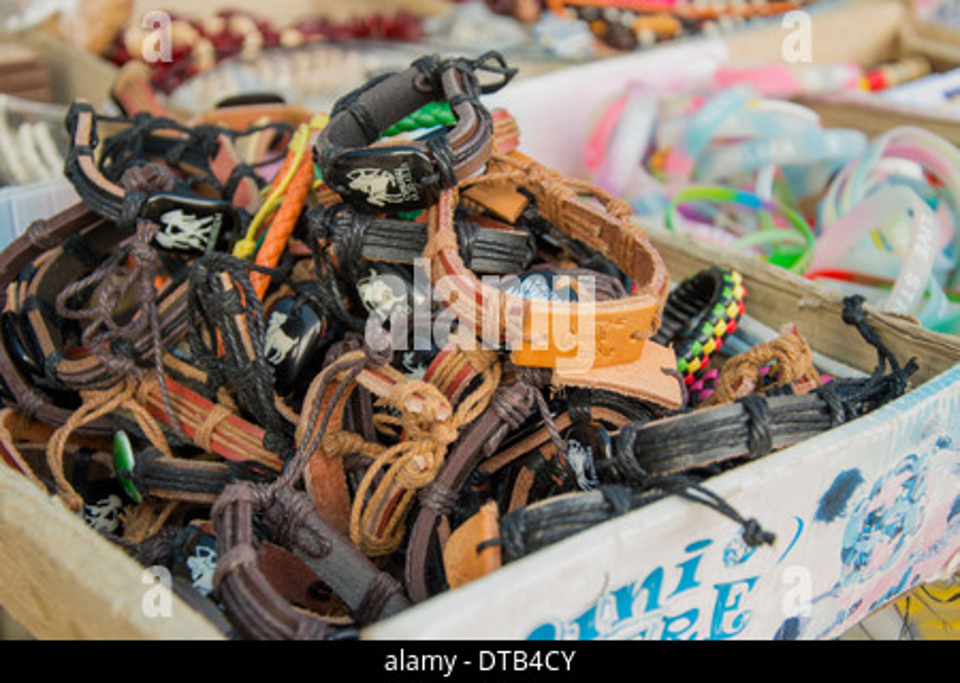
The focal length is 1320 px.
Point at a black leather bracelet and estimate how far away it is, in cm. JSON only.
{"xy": [414, 237], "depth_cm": 37.7}
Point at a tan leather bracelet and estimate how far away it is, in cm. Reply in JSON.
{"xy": [564, 323], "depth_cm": 33.8}
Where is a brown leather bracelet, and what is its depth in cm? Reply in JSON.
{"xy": [457, 474], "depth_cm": 35.5}
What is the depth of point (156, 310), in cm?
40.2
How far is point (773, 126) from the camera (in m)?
0.59
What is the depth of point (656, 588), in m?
0.33
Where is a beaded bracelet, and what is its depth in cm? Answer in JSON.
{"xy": [700, 319], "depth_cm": 41.6}
